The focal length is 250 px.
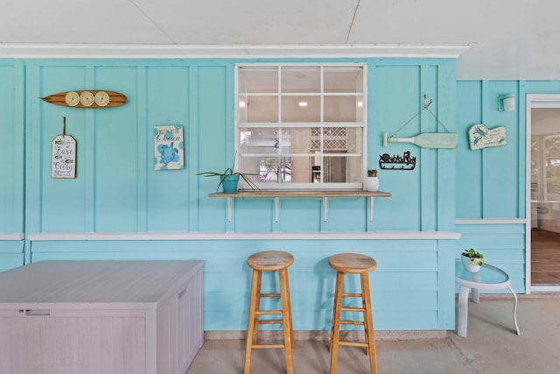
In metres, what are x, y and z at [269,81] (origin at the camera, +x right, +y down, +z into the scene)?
(-0.10, -1.00, 2.42)

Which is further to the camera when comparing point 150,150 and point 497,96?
point 497,96

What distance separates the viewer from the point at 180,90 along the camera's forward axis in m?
2.11

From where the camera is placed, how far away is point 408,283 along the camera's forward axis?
2.09 metres

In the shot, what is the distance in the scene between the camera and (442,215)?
6.91ft

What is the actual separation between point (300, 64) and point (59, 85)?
201cm

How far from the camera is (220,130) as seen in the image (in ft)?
6.91

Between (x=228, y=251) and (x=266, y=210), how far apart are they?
0.46m

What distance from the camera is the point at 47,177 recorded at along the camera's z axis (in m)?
2.10

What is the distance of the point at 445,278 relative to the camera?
210cm

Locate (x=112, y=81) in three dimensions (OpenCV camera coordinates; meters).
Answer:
(-1.39, -0.88, 2.10)

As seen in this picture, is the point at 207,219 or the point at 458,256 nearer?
the point at 207,219

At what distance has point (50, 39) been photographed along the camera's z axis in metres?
1.92

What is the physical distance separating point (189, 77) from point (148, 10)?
55 cm

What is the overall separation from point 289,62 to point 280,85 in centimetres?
21

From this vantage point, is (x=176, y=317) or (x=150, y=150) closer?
(x=176, y=317)

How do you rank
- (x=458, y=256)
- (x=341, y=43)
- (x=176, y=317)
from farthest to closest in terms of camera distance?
(x=458, y=256)
(x=341, y=43)
(x=176, y=317)

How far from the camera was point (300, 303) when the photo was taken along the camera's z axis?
2088 millimetres

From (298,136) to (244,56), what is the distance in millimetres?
871

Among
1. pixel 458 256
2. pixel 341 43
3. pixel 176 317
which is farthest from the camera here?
pixel 458 256

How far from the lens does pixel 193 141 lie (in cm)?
210

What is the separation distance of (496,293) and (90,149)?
14.1ft

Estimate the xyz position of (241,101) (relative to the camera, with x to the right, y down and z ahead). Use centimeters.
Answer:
(-34, -75, 221)
